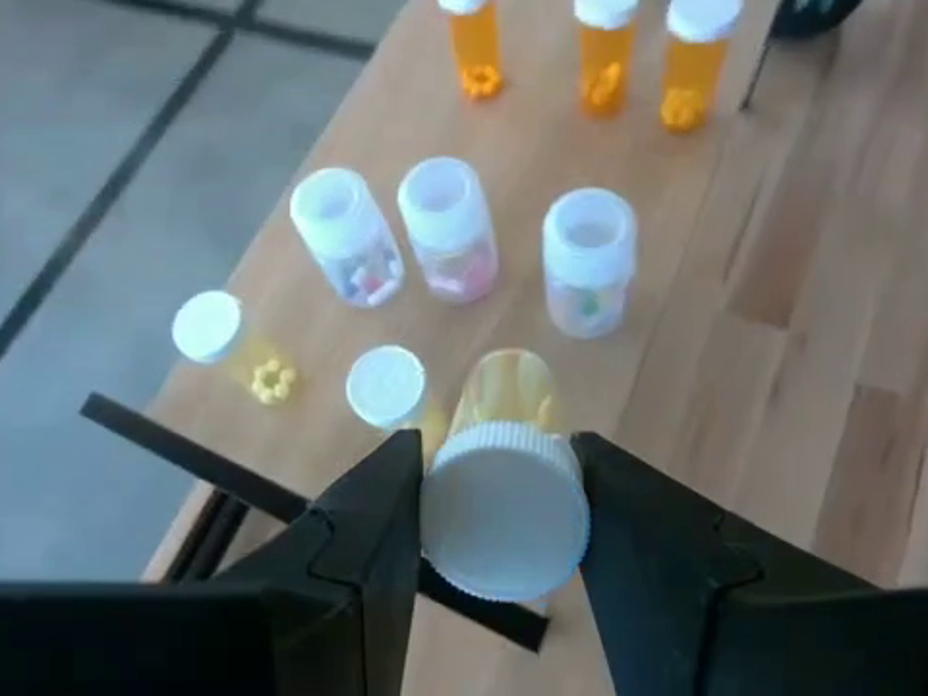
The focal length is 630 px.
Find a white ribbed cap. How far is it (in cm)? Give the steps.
Position in the image: (503, 501)
Edge pixels: (504, 422), (504, 600)
Apparent size = 600 − 422 = 178 px
Real size ≈ 2.6 cm
Depth = focal length × real size ÷ apparent size = 630 × 2.6 ÷ 178 = 9.2 cm
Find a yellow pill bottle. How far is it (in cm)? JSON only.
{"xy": [219, 341], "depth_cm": 22.3}
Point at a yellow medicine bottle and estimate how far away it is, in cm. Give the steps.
Position in the image: (602, 55)
Edge pixels: (580, 58), (629, 58)
Apparent size = 629 − 580 = 49 px
Real size ≈ 2.1 cm
Depth = focal length × real size ÷ apparent size = 630 × 2.1 ÷ 49 = 27.0 cm
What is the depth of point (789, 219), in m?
0.429
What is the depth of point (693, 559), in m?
0.065
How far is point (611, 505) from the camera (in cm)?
8.4
